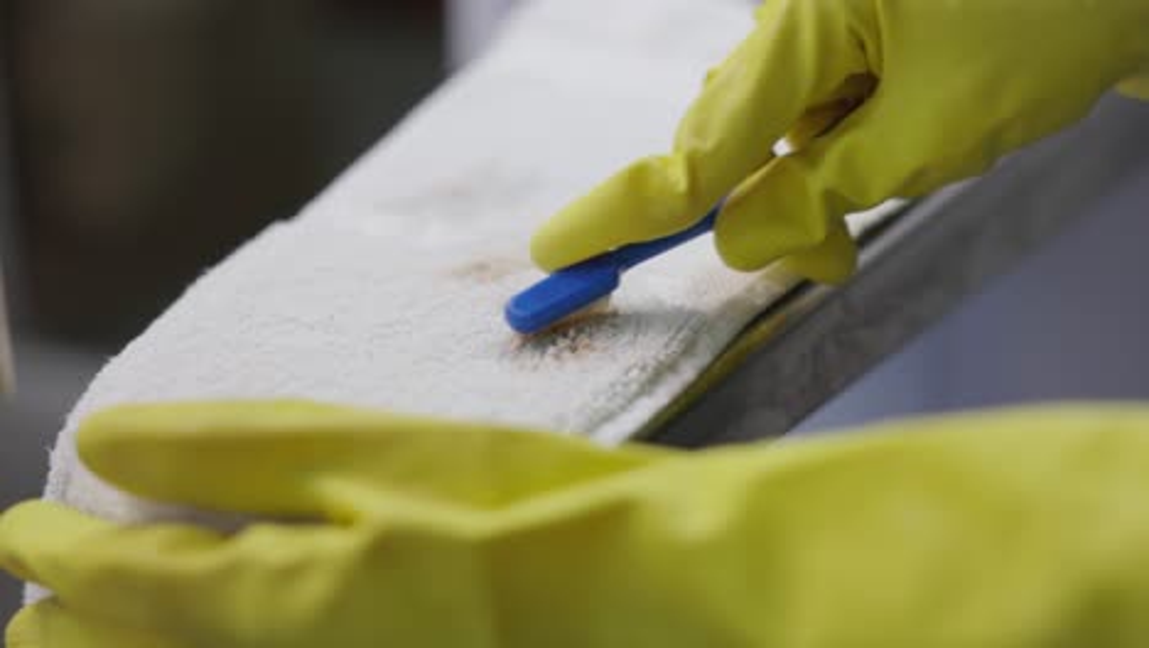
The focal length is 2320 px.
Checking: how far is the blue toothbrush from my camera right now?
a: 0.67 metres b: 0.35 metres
a

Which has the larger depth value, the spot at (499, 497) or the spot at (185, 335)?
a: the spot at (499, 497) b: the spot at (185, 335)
b

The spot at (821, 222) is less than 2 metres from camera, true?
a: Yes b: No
a

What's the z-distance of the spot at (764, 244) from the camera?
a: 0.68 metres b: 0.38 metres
a

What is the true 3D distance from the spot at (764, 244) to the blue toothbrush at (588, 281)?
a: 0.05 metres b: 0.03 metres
a

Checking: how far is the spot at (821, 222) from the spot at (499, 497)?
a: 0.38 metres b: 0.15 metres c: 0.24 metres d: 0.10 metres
b

